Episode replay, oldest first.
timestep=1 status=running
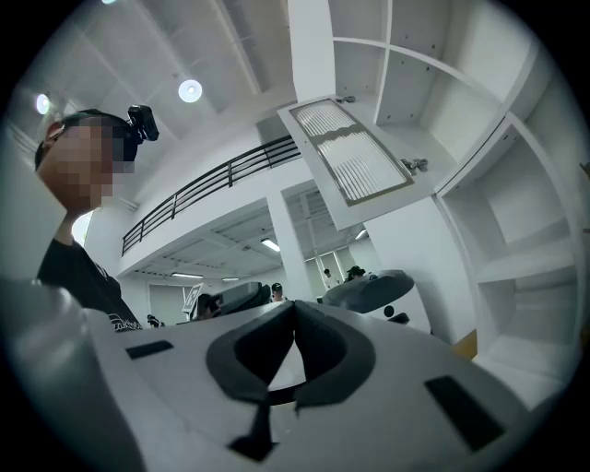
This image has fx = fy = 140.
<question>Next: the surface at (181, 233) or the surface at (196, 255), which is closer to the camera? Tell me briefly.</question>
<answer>The surface at (181, 233) is closer to the camera.</answer>
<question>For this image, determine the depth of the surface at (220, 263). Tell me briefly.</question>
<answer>Approximately 4.35m.</answer>
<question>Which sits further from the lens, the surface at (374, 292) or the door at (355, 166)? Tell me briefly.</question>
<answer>It's the surface at (374, 292).</answer>
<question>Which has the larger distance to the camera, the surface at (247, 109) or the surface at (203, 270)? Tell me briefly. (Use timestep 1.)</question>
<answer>The surface at (203, 270), it's more distant.</answer>
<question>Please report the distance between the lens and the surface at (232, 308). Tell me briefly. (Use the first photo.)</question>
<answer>About 0.19m.</answer>
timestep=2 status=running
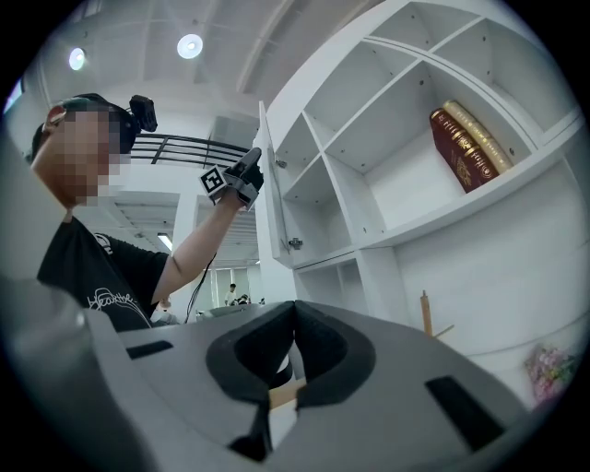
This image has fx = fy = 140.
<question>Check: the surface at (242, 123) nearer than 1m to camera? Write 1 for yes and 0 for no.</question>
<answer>0</answer>
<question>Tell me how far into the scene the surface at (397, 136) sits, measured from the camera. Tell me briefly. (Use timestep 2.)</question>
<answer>0.34m or so.</answer>
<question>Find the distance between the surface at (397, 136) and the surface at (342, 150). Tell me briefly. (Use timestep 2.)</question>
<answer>That's roughly 0.19m.</answer>
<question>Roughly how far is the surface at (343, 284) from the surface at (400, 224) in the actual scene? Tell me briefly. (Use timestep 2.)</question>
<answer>That's roughly 0.34m.</answer>
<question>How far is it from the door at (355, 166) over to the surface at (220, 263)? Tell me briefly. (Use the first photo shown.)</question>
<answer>Best guess: 4.96m.</answer>
